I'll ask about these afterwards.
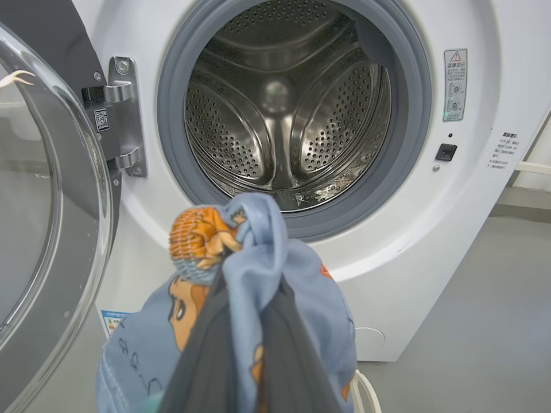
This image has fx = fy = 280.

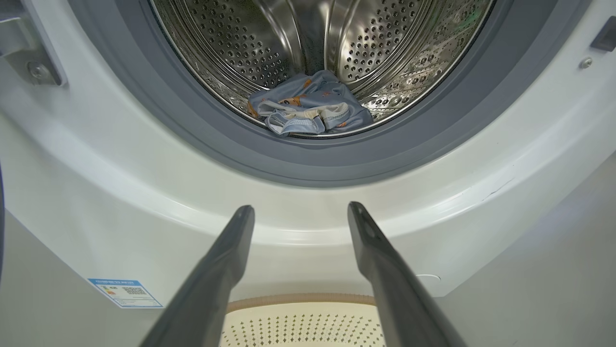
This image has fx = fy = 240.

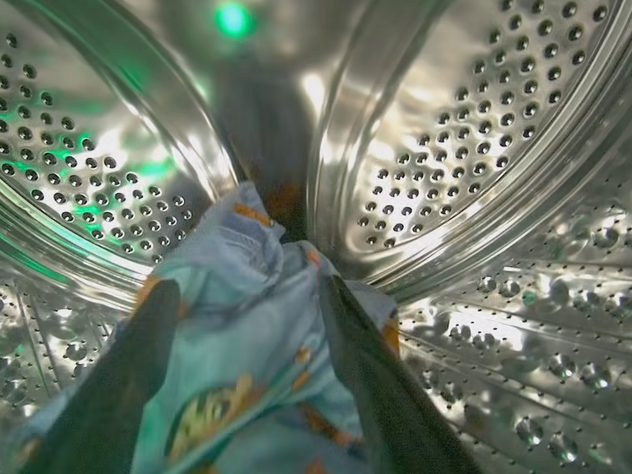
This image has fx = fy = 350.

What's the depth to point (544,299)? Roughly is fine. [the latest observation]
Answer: Roughly 266 millimeters.
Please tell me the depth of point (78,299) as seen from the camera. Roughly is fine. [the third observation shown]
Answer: Roughly 273 millimeters.
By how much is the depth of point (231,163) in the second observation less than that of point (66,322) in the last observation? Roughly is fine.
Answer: 34 millimeters.
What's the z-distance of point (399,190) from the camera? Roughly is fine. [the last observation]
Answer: Roughly 300 millimeters.
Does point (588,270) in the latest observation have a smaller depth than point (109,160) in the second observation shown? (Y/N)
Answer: N.
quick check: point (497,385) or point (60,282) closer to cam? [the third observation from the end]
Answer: Point (60,282).
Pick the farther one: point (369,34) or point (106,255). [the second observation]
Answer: Point (369,34).
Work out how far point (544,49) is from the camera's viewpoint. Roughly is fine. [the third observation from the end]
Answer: Roughly 303 millimeters.
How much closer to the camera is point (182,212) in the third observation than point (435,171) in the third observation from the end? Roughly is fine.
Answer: 105 millimeters.
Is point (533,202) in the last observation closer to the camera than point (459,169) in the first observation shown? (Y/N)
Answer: Y.
